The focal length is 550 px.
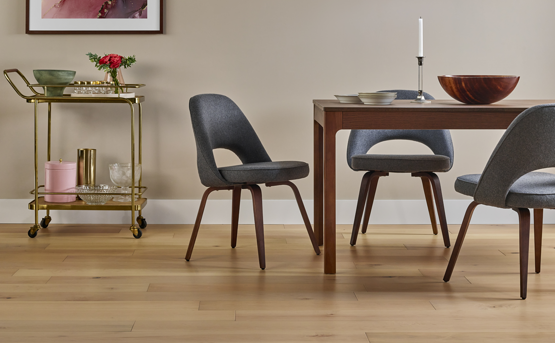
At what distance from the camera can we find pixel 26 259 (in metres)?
2.53

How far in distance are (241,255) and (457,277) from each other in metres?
0.99

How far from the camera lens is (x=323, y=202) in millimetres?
2688

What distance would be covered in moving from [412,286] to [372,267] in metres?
0.28

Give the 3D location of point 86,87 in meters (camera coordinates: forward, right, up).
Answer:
(2.95, -1.03, 0.45)

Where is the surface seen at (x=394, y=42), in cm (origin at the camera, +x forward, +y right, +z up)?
(324, 69, 76)

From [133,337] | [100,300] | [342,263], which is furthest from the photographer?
[342,263]

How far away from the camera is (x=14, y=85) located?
2.95m

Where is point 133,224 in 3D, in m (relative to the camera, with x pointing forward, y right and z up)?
(2.95, -0.77, -0.28)

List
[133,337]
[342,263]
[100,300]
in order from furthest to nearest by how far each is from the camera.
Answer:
[342,263] > [100,300] > [133,337]

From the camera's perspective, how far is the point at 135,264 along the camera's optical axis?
8.10 ft

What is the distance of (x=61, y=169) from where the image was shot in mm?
3036

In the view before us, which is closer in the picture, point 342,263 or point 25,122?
point 342,263

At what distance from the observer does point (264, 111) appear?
3.27m

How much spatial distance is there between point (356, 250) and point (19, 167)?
2042 mm

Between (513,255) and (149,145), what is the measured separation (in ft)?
6.83

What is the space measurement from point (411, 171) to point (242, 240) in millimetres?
945

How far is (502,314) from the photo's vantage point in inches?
74.4

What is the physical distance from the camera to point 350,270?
7.84 ft

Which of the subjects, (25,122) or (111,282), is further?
(25,122)

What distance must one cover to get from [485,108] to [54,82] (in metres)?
2.15

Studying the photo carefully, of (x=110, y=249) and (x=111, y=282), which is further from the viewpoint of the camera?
(x=110, y=249)

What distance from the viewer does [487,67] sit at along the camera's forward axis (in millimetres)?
3257
